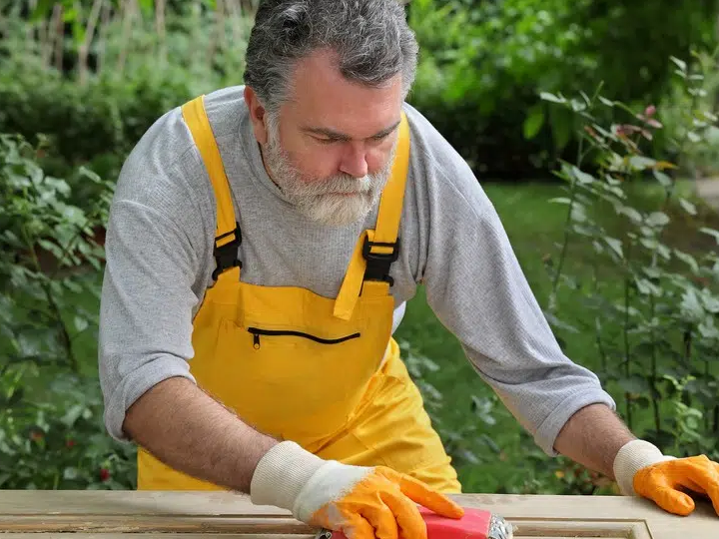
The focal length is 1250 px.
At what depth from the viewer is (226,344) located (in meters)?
2.42

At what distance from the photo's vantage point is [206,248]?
7.62 feet

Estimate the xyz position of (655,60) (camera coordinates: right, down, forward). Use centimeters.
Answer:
(138, -98, 584)

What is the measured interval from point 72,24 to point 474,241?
9.54 metres

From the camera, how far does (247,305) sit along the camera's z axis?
2.39 meters

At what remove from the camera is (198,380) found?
8.34 ft

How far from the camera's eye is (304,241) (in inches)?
93.3

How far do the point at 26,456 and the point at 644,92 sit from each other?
397 cm

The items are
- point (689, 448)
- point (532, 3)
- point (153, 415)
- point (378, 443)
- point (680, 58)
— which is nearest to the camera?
point (153, 415)

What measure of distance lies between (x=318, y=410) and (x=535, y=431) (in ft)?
1.49

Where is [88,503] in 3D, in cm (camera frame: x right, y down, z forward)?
(-44, 38, 202)

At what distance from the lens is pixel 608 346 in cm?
349

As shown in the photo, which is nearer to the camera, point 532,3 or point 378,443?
point 378,443

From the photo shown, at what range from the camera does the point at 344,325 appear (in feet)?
7.92

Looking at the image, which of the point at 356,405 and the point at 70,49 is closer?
the point at 356,405

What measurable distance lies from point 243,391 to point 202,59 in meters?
8.77

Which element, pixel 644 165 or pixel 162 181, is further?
pixel 644 165

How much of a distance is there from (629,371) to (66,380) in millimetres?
1498

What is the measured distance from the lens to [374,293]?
7.91ft

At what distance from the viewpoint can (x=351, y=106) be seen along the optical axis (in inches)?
83.6

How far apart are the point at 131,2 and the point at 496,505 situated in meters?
9.57

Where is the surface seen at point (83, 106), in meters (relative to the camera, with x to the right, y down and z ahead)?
(-1.97, -1.16, 9.02)

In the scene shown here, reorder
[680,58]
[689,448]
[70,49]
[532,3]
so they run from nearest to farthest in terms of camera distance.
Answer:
[689,448]
[680,58]
[532,3]
[70,49]
